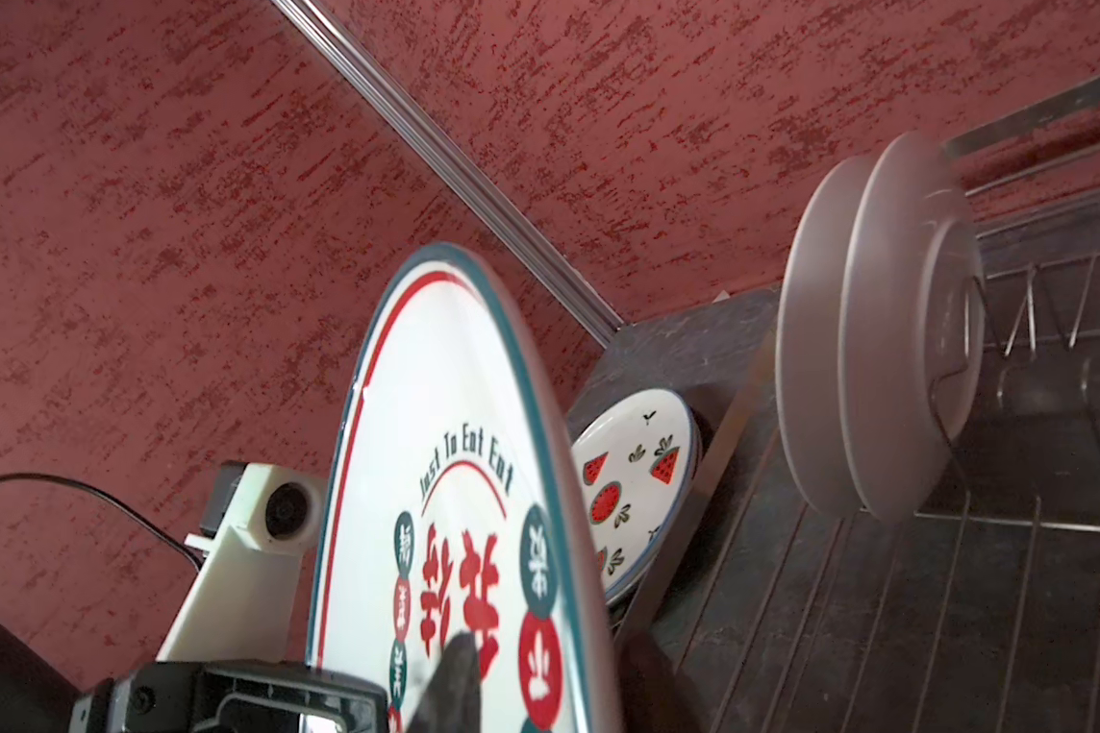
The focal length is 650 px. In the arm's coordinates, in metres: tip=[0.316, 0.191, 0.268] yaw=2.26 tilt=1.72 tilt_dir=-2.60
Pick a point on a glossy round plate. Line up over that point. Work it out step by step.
Glossy round plate: pixel (452, 529)
Spot straight below the gripper: (556, 685)
Offset right in the image ≈ -0.026 m
Offset up in the image ≈ 0.058 m
Image right, in the arm's axes = (cos(yaw), sin(yaw)) = (cos(2.26), sin(2.26)) = (-0.636, 0.772)
Image up, in the arm's axes = (-sin(yaw), cos(yaw)) = (-0.772, -0.636)
Move = offset right × image right + offset up × image up = -0.026 × (-0.636, 0.772) + 0.058 × (-0.772, -0.636) = (-0.028, -0.057) m
Target = tip + move = (0.316, 0.191) + (-0.028, -0.057) = (0.288, 0.134) m
Distance to move = √((-0.028)² + (-0.057)²) = 0.064 m
Lined up before moving (within 0.02 m)? 0.064 ≥ 0.02, so no
